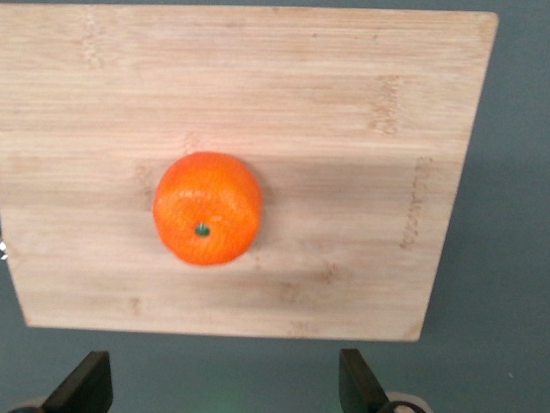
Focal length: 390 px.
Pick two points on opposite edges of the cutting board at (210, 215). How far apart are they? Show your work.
True size ~ 23.8 cm
Edge pixels: (207, 333), (216, 6)
Size in pixels = sqrt((216 - 207)**2 + (333 - 6)**2) = 327 px
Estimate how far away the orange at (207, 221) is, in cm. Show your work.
True size ~ 6.8 cm
Edge pixels: (207, 152), (207, 265)
Size in pixels = 265 - 152 = 113 px
Distance = focal length * true size / size in pixels = 390 * 6.8 / 113 = 23.5 cm
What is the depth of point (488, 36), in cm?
22.6
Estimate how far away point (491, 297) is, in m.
0.314
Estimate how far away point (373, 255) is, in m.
0.288
